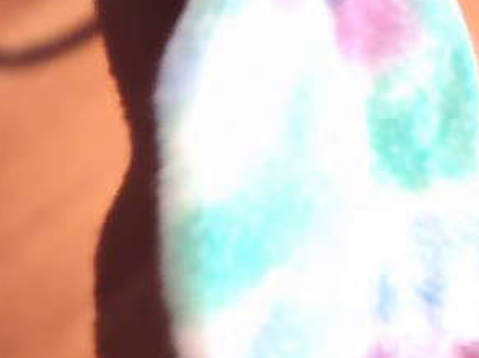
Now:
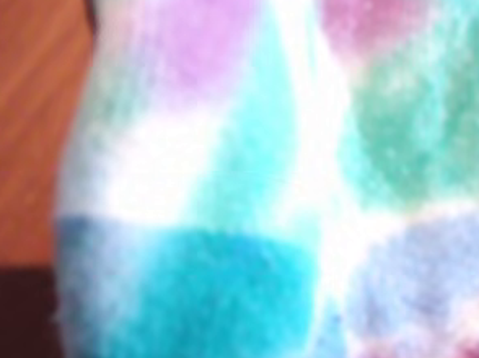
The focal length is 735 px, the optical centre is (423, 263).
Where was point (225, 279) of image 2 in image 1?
out of view
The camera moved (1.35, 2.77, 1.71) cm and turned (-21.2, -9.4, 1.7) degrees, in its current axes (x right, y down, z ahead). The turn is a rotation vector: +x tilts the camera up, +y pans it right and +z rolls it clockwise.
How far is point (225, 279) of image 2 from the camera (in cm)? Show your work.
Same point in image 1: out of view, so can't triangulate
Estimated depth: about 12.1 cm
